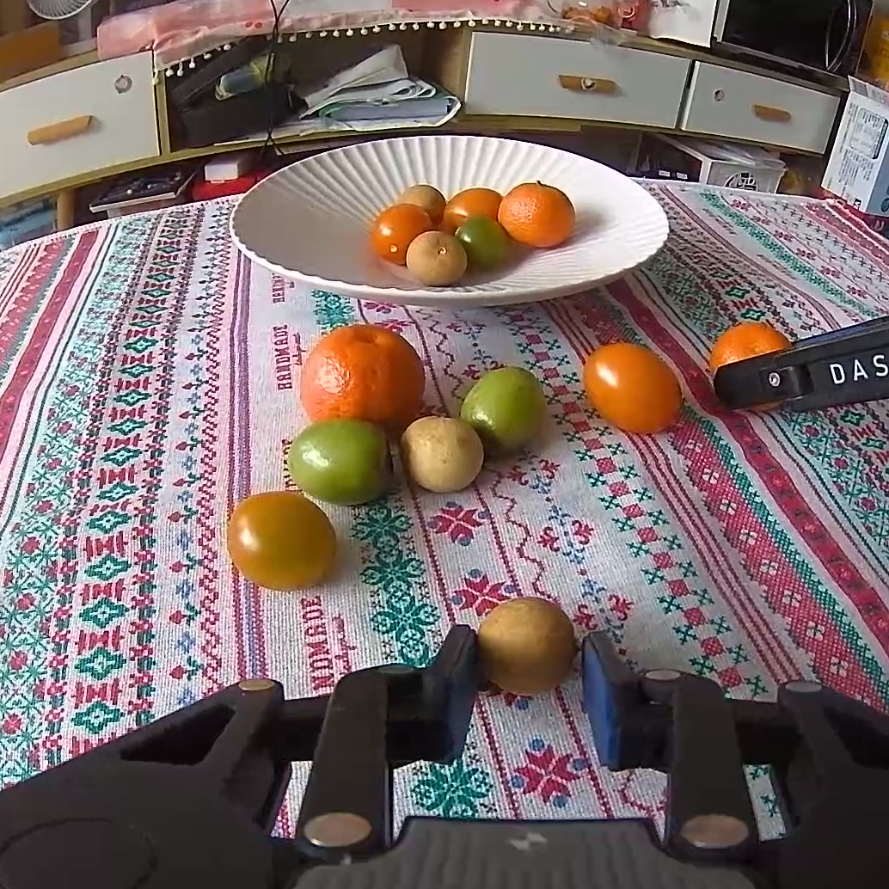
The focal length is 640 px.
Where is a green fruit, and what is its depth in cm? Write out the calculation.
Location: (339, 461)
Edges: (339, 419), (339, 504)
Apparent size = 504 − 419 = 85 px
Physical size ≈ 2.6 cm
Distance = focal length × physical size ÷ apparent size = 640 × 2.6 ÷ 85 = 19.6 cm
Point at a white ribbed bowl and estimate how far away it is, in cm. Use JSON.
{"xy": [305, 220], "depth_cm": 28.8}
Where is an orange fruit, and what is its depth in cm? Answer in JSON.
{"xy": [363, 371], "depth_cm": 19.8}
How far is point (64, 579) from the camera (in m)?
0.164
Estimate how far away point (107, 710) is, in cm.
13.8
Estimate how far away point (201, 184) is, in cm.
93.7
